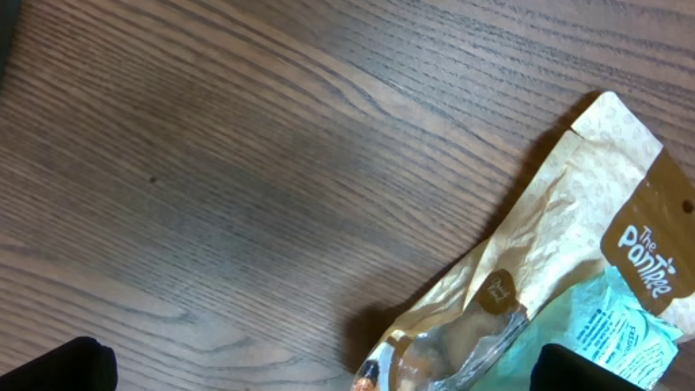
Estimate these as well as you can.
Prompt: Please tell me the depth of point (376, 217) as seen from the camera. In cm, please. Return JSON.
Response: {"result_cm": 24.1}

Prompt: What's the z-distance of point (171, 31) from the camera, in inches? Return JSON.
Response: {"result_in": 8.3}

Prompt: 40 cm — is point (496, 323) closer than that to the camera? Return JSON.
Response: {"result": true}

